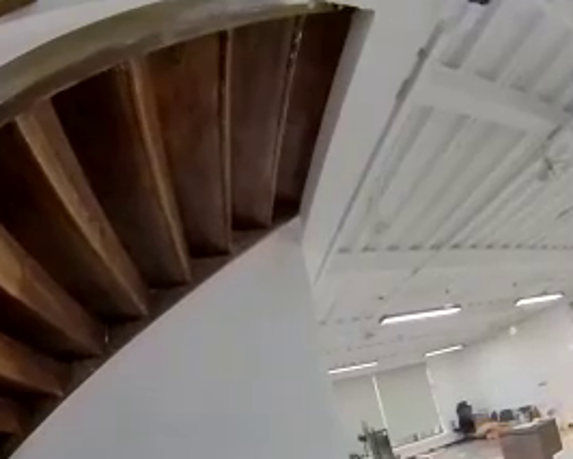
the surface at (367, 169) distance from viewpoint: 1.6 meters
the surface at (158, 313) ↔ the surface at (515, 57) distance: 2.1 meters
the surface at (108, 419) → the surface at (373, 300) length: 3.0 meters
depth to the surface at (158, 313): 1.6 meters
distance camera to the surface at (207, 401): 1.4 meters
